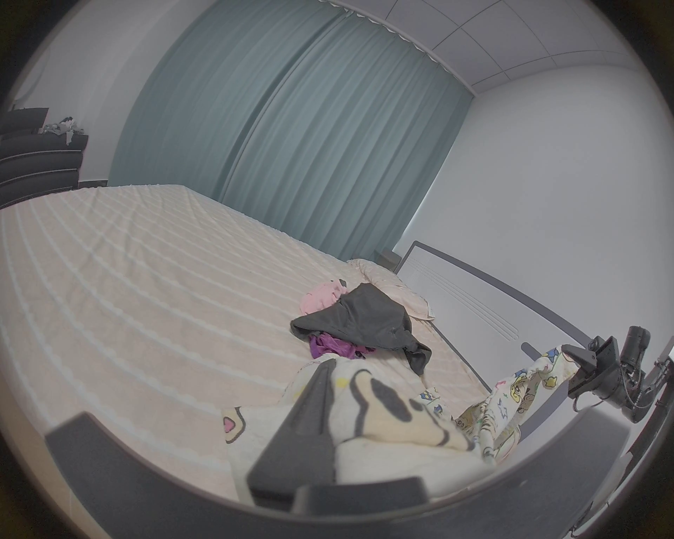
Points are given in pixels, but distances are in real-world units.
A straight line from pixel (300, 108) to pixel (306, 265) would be 139 cm long.
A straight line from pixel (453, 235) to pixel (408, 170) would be 85 cm long.
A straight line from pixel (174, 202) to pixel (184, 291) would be 76 cm long.
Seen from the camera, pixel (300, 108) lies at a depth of 122 cm.
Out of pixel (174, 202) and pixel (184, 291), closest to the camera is pixel (184, 291).
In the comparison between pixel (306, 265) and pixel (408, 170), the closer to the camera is pixel (306, 265).
